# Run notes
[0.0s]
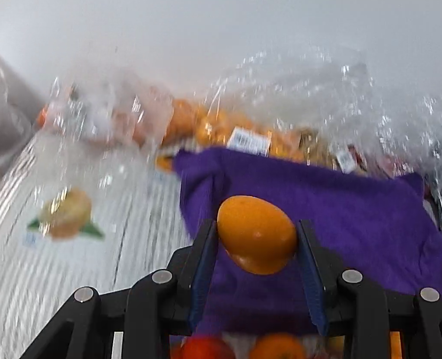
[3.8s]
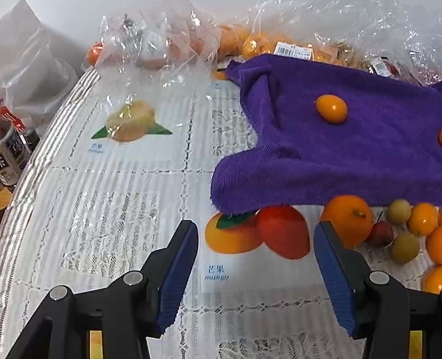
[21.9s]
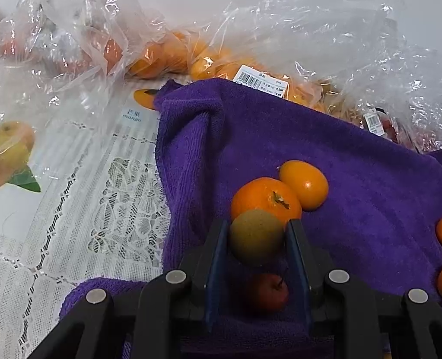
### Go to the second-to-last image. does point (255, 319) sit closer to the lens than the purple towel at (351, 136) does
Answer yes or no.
Yes

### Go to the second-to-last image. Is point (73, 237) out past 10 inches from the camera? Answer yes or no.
No

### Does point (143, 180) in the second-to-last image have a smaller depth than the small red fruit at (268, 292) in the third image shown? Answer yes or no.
No

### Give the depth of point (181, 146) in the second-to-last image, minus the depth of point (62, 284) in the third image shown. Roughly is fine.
6 inches

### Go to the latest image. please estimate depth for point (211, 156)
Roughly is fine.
Around 8 inches

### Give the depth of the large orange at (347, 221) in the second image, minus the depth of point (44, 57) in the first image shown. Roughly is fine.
-8 inches

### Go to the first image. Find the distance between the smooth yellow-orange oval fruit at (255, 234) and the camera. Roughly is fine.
Around 4 inches

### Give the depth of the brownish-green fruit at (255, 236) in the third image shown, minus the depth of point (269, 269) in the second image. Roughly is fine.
-3 inches

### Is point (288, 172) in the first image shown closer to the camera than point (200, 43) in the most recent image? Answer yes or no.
No

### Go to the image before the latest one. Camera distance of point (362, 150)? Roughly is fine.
Around 10 inches

